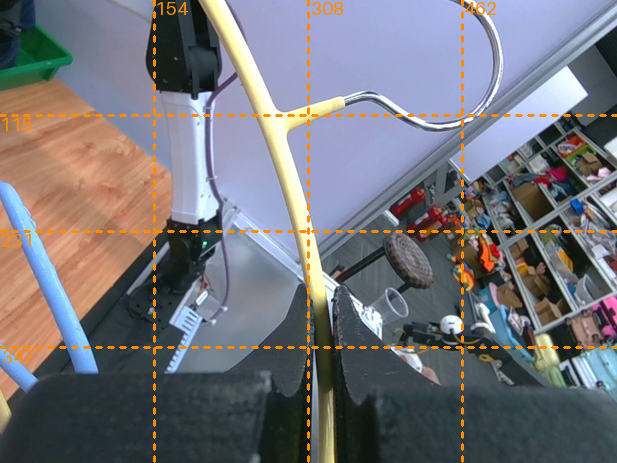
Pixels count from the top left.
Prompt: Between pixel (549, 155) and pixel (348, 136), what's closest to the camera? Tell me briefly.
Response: Pixel (348, 136) is closest.

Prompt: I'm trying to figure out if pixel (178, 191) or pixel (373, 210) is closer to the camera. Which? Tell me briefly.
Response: Pixel (178, 191) is nearer.

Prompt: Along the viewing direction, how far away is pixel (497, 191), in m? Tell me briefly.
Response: It's roughly 5.628 meters from the lens.

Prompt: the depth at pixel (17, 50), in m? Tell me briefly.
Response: Maybe 0.725 meters.

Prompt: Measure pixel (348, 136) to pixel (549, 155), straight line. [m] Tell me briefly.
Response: Straight line: 5.503 meters.

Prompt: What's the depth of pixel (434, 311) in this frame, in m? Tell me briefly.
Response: The camera is 3.407 meters from pixel (434, 311).

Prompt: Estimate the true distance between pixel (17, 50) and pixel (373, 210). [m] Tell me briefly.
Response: The distance is about 0.722 meters.

